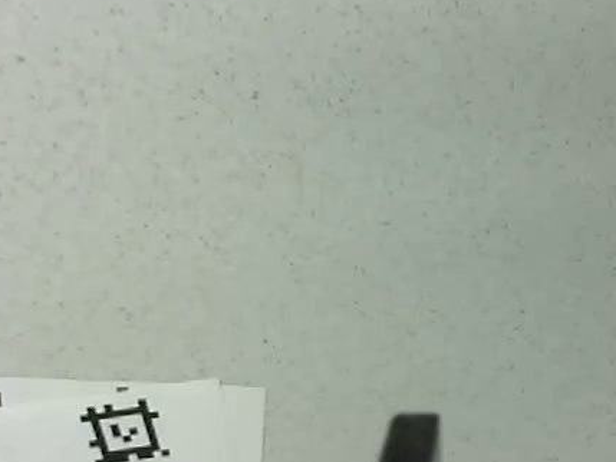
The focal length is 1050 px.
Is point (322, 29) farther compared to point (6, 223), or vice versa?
point (6, 223)

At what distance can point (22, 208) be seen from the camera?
550 millimetres

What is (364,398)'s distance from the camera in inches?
23.63

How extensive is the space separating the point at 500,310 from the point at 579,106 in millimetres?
123

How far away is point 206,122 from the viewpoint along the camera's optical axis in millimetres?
527

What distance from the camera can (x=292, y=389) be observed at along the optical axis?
0.598 meters

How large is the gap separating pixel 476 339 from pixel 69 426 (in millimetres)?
229

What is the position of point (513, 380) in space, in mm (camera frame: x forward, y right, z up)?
(595, 118, -86)

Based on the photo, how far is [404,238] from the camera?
0.555 m

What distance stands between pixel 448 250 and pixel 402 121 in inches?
3.01

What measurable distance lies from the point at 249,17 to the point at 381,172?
0.320ft

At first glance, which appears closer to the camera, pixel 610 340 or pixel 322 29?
pixel 322 29

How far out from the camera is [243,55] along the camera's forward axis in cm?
51.3

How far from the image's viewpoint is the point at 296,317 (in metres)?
0.577

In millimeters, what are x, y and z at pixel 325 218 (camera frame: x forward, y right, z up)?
(550, 10, 6)

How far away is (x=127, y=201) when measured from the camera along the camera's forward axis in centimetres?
54.7

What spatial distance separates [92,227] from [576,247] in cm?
24.7

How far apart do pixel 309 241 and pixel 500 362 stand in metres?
0.131

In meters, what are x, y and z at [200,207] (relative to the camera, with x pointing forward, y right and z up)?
(0.548, -0.051, 0.011)

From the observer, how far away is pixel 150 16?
505 millimetres
